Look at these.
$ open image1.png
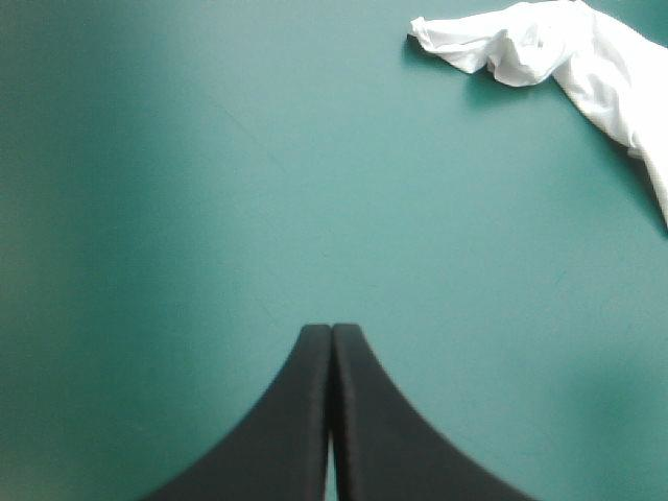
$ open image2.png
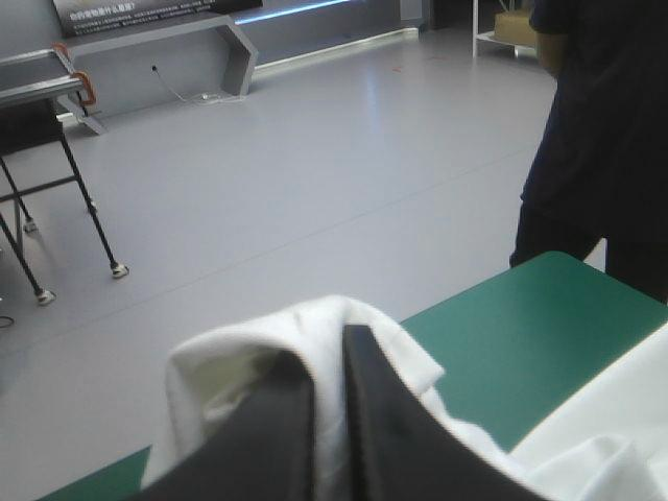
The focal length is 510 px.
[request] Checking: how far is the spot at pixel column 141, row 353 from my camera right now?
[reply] About 208.4 cm
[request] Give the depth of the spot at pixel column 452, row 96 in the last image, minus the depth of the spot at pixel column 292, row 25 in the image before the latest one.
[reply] 375.2 cm
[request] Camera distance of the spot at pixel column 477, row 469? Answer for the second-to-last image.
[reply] About 6.6 cm
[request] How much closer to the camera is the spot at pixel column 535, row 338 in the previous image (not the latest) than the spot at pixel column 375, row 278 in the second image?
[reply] 188.7 cm
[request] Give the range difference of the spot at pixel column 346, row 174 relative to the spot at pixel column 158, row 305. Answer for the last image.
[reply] About 93.5 cm
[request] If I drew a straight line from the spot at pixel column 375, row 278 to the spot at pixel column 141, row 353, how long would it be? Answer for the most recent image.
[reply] About 102.3 cm
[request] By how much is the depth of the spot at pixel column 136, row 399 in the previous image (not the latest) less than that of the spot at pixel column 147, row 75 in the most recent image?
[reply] 459.9 cm
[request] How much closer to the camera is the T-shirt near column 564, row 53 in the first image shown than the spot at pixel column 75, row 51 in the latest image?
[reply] 384.0 cm
